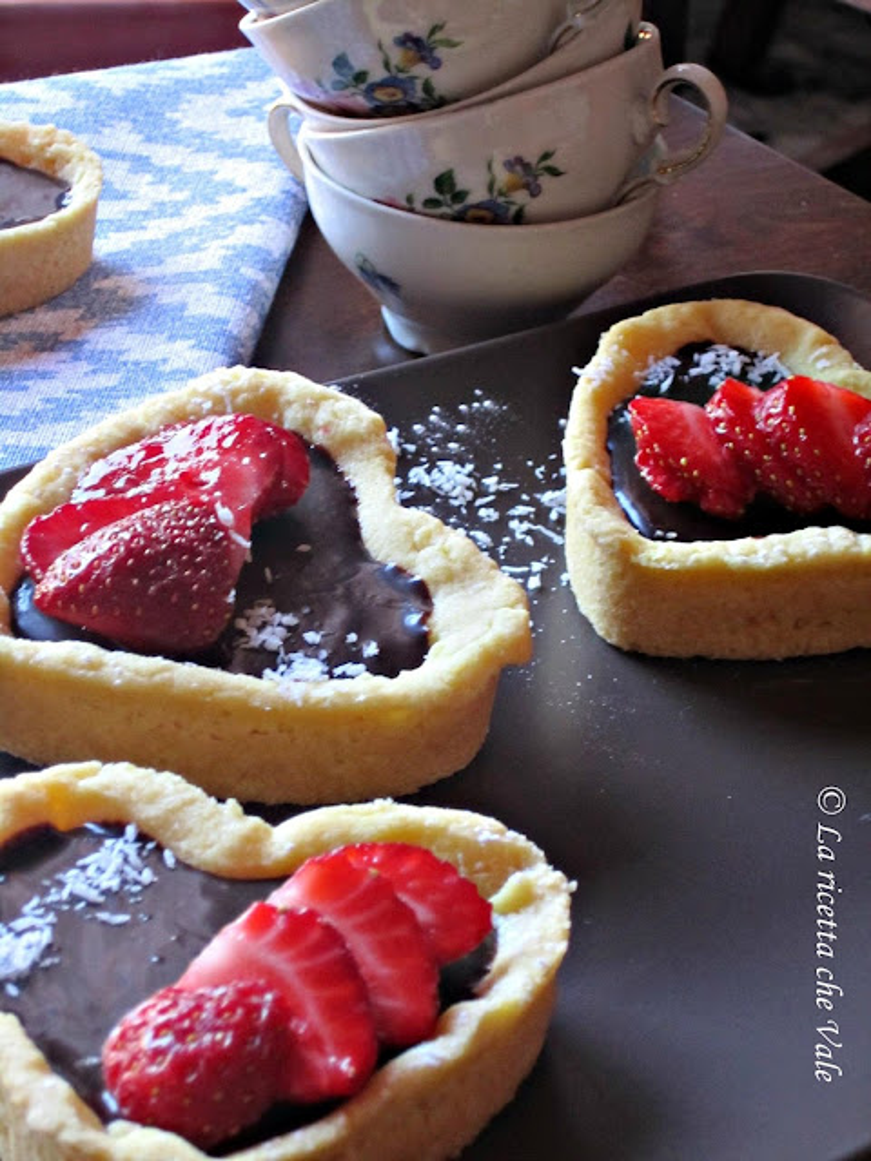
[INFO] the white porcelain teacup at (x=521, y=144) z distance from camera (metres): 0.62
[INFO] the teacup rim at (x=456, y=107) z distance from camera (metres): 0.61
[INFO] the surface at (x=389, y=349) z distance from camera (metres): 0.68
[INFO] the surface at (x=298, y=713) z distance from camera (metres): 0.52
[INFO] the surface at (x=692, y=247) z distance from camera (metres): 0.73
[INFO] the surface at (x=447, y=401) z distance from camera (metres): 0.63
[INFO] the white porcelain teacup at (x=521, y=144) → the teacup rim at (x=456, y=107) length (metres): 0.02
